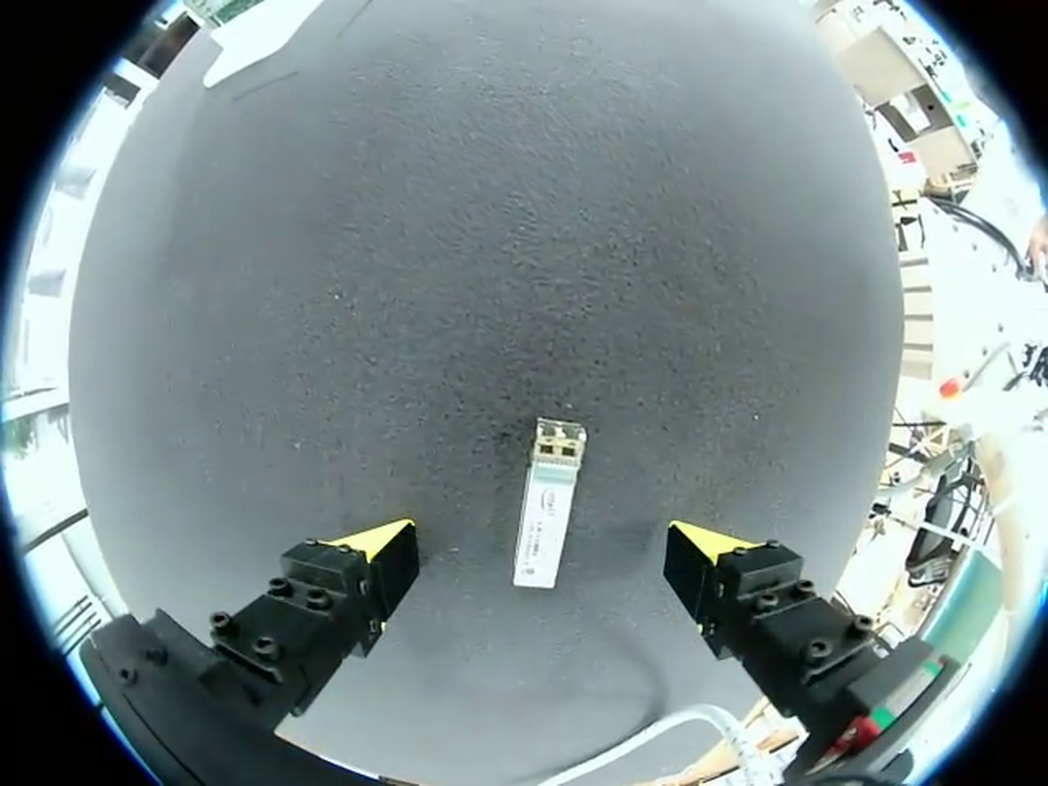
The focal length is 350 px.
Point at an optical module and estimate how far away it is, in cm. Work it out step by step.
Pixel: (549, 503)
Opposite edges: (523, 500), (570, 509)
Span in the image = √((570 − 523)² + (509 − 500)²) = 48 px
True span ≈ 1.4 cm
Depth = focal length × true span ÷ span in the image = 350 × 1.4 ÷ 48 = 10.2 cm
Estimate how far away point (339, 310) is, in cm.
9.5
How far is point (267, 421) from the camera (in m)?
0.10
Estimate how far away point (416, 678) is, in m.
0.12
